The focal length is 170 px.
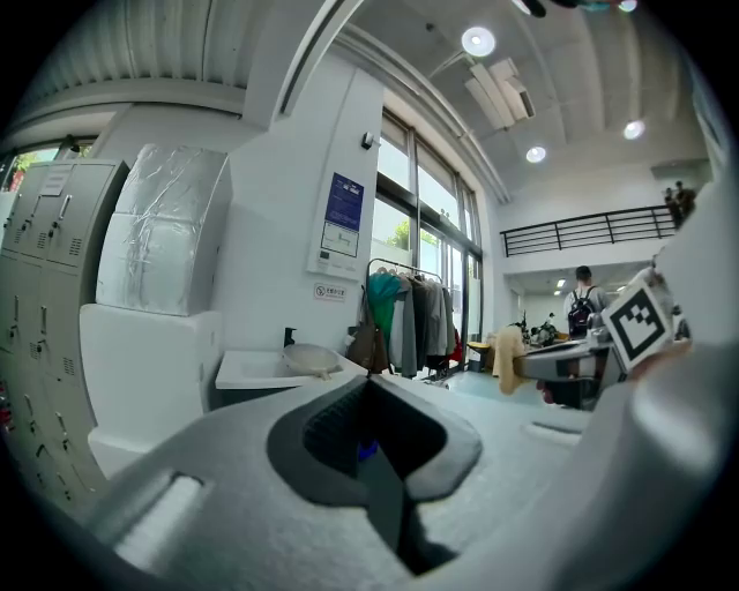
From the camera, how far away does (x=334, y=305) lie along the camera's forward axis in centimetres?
127.6

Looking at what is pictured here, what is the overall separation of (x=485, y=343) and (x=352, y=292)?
362.8cm

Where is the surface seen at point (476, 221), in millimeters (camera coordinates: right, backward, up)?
(2819, -4007, 1887)

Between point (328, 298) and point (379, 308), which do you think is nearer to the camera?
point (328, 298)

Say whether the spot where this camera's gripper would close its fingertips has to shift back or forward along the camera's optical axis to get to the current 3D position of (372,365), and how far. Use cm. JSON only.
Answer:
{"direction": "forward", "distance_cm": 94.1}

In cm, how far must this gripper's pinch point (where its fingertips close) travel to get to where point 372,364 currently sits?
102.2

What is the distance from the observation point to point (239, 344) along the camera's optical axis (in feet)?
2.855

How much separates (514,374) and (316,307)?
3.783 feet

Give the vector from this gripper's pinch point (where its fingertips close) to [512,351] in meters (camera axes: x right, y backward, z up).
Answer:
(0.190, -0.086, -0.029)

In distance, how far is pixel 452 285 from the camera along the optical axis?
9.454ft

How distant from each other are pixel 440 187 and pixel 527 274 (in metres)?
3.587

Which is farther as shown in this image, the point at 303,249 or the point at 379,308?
the point at 379,308

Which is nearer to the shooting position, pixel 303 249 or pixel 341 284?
pixel 303 249

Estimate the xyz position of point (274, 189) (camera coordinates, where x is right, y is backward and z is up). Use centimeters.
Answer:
(-65.0, -101.1, 70.4)

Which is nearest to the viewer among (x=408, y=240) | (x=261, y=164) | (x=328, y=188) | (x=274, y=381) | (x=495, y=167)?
(x=274, y=381)

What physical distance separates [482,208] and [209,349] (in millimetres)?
5596

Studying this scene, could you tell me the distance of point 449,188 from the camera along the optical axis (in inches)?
131.02

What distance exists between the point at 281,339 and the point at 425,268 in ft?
6.944

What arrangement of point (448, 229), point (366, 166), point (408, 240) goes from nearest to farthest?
1. point (366, 166)
2. point (408, 240)
3. point (448, 229)

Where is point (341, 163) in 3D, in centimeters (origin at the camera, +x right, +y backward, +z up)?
(-24.3, -130.6, 112.3)

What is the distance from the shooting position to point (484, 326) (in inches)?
146.31

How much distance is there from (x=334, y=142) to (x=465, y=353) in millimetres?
3944

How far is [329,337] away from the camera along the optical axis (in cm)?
123.6

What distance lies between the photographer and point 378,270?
149.3 cm

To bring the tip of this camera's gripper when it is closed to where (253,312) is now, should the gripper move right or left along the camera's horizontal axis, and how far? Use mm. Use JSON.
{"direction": "left", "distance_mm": 705}

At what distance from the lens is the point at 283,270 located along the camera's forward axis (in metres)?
1.064

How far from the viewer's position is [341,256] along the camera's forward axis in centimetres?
127.6
